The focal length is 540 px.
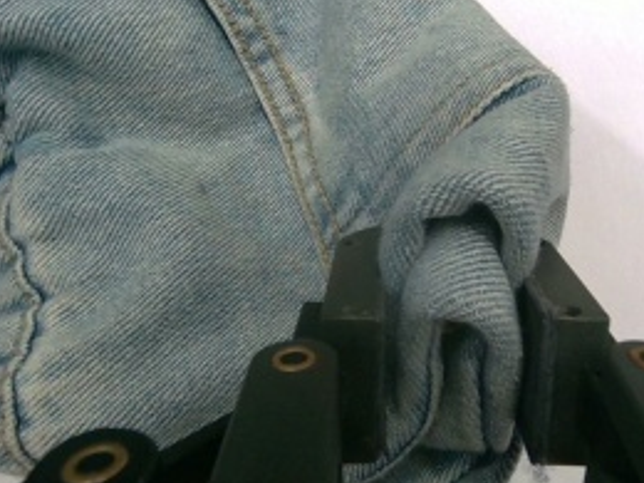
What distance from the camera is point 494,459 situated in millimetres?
81

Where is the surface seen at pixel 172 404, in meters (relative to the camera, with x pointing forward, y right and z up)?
(0.096, -0.025, -0.028)

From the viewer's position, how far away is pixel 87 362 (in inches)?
3.66

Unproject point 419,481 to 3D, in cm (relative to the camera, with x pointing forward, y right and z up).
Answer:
(8.3, 1.6, -3.8)

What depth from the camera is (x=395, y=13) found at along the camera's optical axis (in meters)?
0.109

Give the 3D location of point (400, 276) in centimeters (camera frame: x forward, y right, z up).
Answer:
(8.2, 1.2, -0.5)

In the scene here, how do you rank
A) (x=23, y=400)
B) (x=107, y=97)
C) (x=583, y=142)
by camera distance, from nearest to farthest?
(x=23, y=400), (x=107, y=97), (x=583, y=142)

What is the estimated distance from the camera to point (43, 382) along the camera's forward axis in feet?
0.300

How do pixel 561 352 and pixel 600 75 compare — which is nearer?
pixel 561 352

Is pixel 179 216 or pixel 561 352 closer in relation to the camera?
pixel 561 352

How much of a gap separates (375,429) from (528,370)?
23 mm

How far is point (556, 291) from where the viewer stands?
73 millimetres

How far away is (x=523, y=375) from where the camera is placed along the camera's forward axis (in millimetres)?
75

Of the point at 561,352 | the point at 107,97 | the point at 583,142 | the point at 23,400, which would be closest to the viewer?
the point at 561,352

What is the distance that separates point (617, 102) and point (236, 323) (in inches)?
8.99

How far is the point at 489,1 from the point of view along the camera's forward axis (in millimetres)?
293

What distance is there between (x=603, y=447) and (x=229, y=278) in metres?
0.071

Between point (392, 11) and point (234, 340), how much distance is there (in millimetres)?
73

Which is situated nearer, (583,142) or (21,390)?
(21,390)

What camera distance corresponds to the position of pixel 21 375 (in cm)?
9.2

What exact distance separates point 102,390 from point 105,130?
0.172 feet

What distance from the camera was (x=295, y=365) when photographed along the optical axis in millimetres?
66
